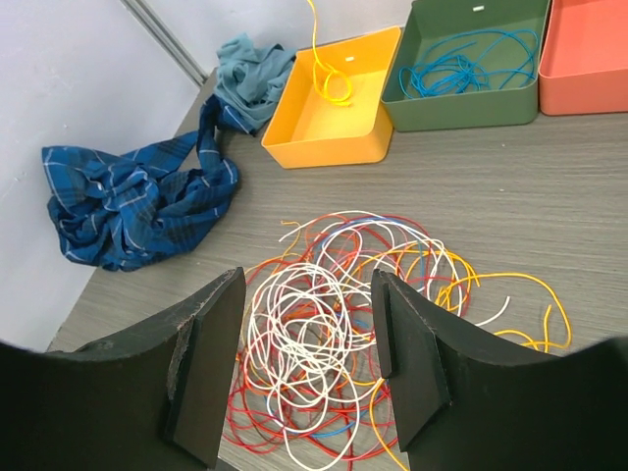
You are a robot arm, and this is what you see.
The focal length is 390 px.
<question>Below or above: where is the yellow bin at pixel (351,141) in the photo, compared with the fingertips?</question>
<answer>above</answer>
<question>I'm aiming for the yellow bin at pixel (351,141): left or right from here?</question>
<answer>right</answer>
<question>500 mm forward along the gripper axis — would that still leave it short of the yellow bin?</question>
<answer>no</answer>
